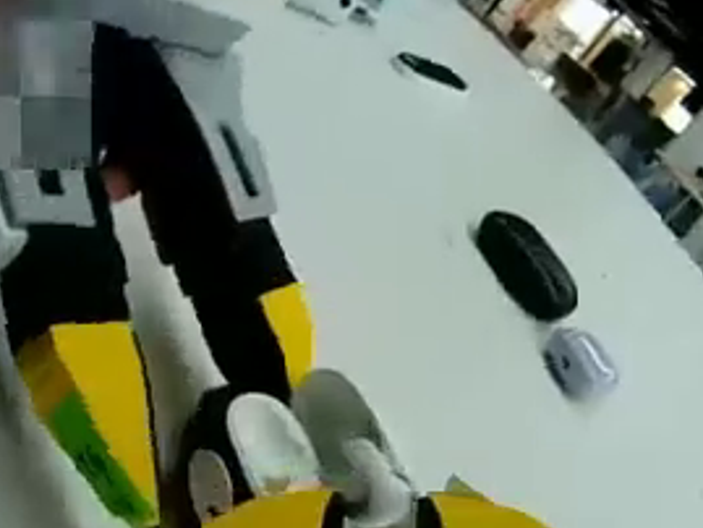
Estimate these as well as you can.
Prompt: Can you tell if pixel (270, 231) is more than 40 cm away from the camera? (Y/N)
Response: N

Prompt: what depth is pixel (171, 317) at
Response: 19.0 cm

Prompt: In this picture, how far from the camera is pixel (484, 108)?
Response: 66.2 cm

